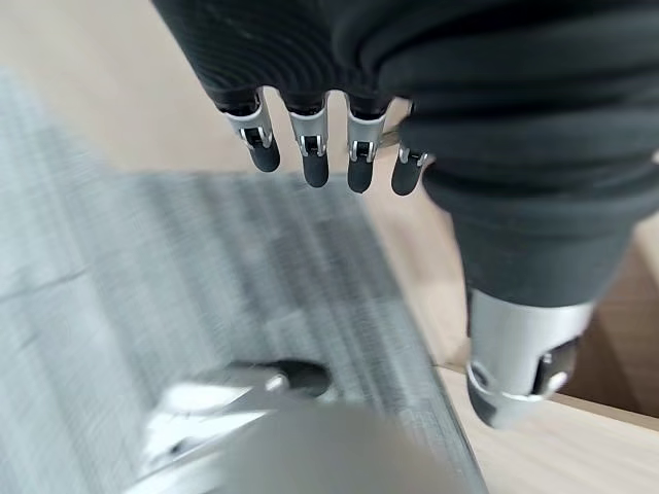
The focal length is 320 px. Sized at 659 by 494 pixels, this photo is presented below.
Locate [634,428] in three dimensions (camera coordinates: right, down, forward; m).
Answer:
(0.283, 0.155, 0.305)

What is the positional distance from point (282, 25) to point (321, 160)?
0.366ft

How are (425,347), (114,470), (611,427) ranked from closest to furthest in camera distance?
(611,427) → (114,470) → (425,347)

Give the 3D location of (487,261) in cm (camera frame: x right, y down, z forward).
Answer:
(3.0, -0.1, 6.4)

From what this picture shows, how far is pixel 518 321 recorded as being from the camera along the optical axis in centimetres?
6.6

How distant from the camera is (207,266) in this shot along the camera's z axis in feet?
1.921

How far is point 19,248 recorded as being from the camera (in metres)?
0.524

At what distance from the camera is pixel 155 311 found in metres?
0.555

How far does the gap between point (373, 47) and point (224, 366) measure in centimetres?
58.8

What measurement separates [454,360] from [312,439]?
52.1cm

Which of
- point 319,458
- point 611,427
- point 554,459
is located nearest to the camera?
point 319,458

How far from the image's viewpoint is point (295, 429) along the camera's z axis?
0.141m

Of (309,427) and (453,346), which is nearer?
(309,427)

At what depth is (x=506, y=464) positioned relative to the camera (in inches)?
21.20

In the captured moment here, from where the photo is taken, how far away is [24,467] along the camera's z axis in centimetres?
47.8

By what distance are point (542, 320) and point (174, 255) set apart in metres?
0.610

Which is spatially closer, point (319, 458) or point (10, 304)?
point (319, 458)

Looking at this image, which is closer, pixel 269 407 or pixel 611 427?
pixel 269 407

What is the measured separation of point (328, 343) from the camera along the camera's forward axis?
2.009ft

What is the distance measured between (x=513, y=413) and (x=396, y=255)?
560 mm

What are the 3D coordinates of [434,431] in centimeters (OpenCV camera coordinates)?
(18.7, 32.3, 62.8)

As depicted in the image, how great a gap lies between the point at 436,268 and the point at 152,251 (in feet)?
1.694

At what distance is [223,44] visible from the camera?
0.068 m
